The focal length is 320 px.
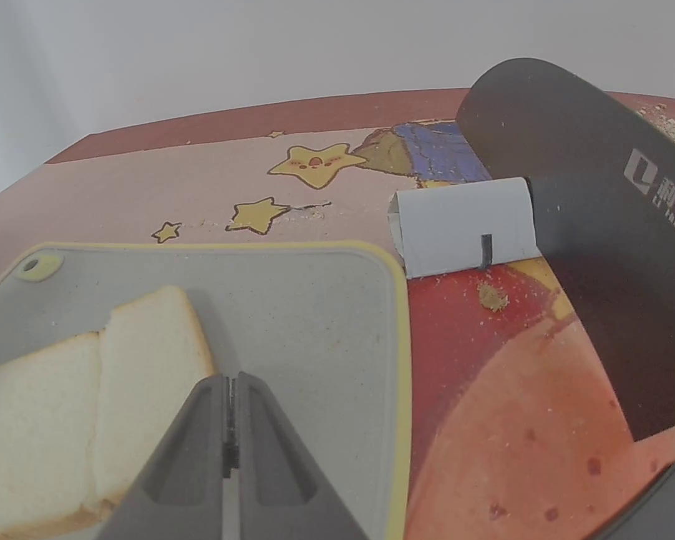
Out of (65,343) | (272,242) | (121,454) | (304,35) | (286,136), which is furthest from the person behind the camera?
(304,35)

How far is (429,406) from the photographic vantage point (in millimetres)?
99

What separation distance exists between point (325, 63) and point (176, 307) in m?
0.32

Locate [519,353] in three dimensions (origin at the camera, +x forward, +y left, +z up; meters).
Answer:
(0.107, -0.061, -0.028)

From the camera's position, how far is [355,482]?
8.2 centimetres

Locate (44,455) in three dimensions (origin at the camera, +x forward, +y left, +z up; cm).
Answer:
(6.8, 8.3, -6.3)

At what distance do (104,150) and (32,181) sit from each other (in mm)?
127

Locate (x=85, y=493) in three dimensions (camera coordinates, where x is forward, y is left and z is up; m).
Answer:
(0.064, 0.062, -0.066)

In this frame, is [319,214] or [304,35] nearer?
[319,214]

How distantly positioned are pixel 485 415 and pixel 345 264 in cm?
7.7

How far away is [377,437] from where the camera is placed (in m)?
0.09

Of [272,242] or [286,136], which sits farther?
[286,136]

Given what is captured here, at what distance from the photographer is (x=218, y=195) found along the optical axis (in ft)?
0.67

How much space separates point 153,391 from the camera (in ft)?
0.29

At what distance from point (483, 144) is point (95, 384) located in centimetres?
18.9

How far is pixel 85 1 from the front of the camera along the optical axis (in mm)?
267

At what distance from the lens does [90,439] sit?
0.07 meters

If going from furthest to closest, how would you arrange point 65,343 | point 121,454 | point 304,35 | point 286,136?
point 304,35 → point 286,136 → point 65,343 → point 121,454

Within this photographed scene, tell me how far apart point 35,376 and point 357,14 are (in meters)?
0.38

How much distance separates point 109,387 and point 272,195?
144 millimetres

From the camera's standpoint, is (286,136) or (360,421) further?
(286,136)

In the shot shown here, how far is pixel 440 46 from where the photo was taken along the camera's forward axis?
0.28 m

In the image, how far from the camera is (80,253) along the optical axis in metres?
0.17
